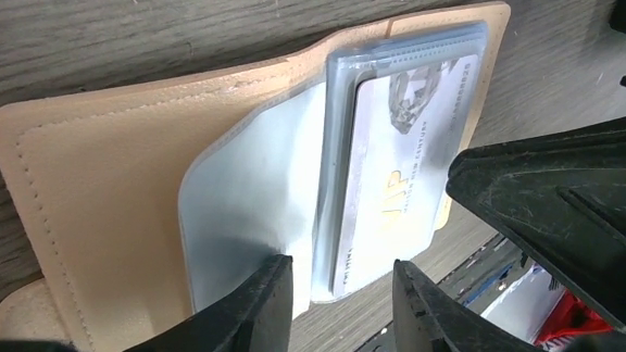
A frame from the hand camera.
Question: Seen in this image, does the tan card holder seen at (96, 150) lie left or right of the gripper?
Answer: left

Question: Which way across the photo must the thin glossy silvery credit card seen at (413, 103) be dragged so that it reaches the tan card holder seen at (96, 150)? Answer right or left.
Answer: left

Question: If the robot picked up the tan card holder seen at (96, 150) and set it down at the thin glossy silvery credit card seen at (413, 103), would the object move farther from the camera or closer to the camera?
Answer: farther

